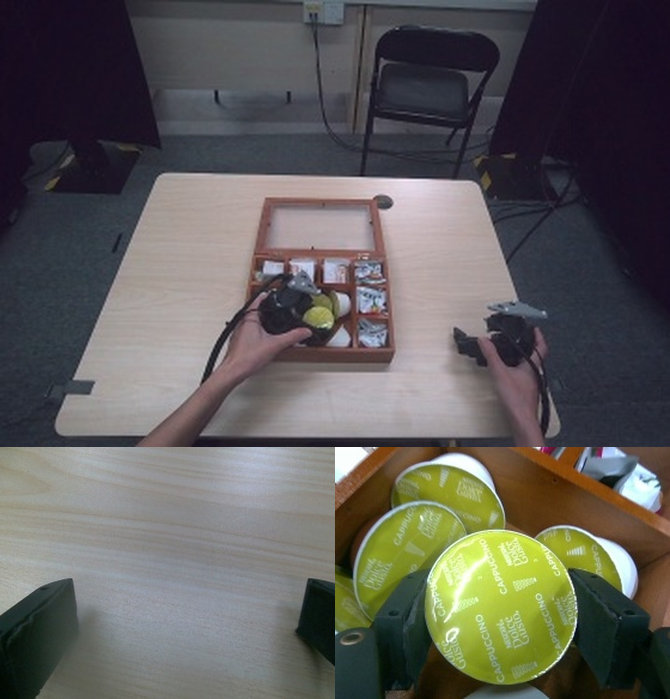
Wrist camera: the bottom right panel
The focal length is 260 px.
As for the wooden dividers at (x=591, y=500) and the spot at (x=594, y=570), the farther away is the wooden dividers at (x=591, y=500).
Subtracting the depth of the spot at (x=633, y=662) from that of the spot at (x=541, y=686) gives 5.3 cm.
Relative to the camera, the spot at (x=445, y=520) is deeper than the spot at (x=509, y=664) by 2.6 cm.
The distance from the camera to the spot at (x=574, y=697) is 12.1 cm.
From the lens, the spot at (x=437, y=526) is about 10.1 cm away.
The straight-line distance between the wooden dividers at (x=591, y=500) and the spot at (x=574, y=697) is 8.7 cm.
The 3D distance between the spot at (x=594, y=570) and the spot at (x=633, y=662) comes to 3.1 cm.
